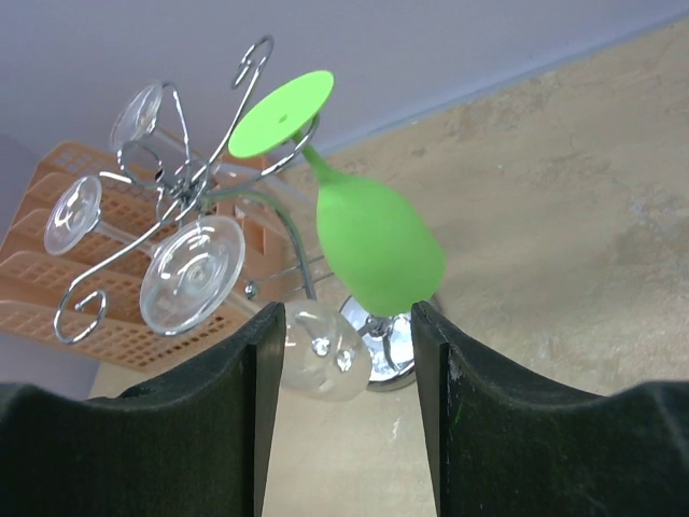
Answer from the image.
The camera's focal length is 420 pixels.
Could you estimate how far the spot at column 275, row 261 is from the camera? It's 68.0 centimetres away.
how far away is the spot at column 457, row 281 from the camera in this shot Depth: 51.9 centimetres.
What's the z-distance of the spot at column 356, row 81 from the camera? It's roughly 66.9 centimetres from the lens.
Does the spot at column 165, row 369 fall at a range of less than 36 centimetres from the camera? no
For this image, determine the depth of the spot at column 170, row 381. 7.8 centimetres or so.
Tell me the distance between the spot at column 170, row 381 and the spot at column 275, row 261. Estimated: 60.9 centimetres.
